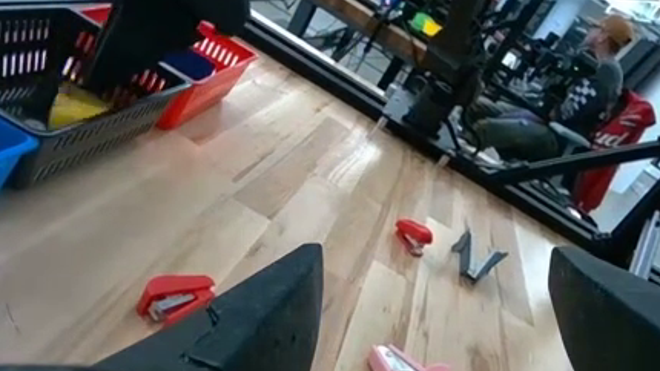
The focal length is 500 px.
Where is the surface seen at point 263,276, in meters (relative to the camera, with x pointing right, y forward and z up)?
(-0.011, 0.089, -0.016)

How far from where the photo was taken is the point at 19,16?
1.211ft

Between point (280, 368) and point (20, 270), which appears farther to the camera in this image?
point (20, 270)

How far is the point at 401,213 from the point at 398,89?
35.2 cm

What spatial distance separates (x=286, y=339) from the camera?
82mm

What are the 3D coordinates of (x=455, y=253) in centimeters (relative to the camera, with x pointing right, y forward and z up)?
(13.4, 51.8, -7.3)

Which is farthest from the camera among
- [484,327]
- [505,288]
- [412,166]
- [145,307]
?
[412,166]

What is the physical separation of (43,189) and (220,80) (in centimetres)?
19.2

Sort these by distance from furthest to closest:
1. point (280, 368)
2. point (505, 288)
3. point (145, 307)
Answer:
point (505, 288) → point (145, 307) → point (280, 368)

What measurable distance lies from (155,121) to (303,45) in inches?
18.20

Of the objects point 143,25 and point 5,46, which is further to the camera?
point 5,46

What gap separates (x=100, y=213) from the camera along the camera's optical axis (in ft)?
1.09

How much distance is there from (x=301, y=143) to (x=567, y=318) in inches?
19.02

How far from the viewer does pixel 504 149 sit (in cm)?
79.0

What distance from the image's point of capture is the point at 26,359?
0.24m

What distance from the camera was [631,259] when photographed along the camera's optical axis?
720 millimetres

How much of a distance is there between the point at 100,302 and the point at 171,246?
66 mm

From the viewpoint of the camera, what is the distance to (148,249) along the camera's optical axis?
1.065 feet

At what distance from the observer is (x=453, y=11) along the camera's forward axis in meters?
0.64

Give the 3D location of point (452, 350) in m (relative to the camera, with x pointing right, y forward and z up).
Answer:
(0.096, 0.379, -0.130)

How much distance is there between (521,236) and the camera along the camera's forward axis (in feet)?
2.15

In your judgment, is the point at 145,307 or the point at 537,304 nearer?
the point at 145,307

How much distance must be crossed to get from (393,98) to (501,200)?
0.23 meters
